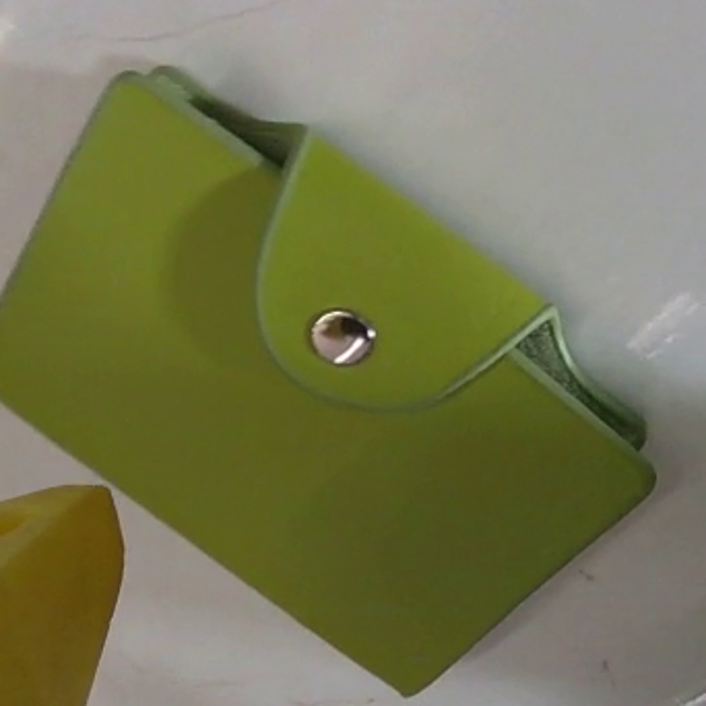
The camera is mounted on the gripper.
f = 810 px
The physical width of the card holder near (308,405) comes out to 10.4 cm.
